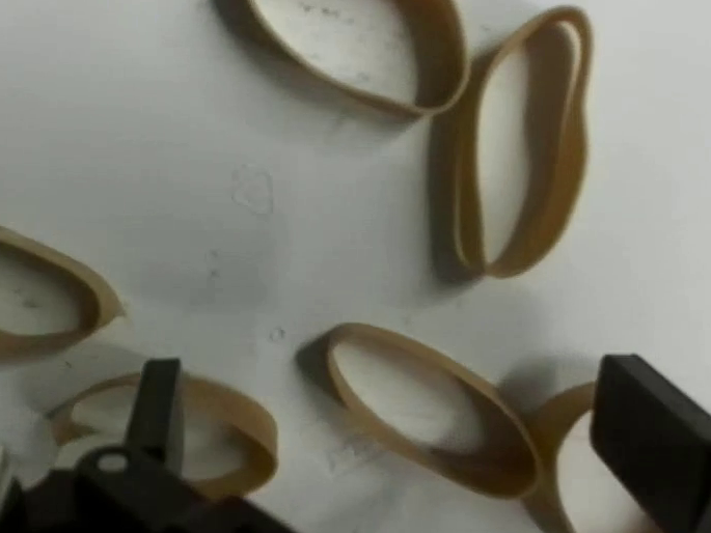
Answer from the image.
How far from point [547, 138] is point [73, 501]?
A: 24.3 cm B: 12.1 cm
B
I'm wondering how far point [59, 84] is from point [487, 162].
A: 15.5 cm B: 9.5 cm
B
Give me the range from the camera to point [487, 162].
A: 7.2 cm B: 11.1 cm C: 26.3 cm D: 17.1 cm
D
Please report the distance between the lens and point [103, 398].
A: 11.9 cm B: 17.4 cm C: 5.5 cm D: 8.1 cm
B
how about point [175, 52], is it farther than 20 cm from the camera
A: Yes B: No
B
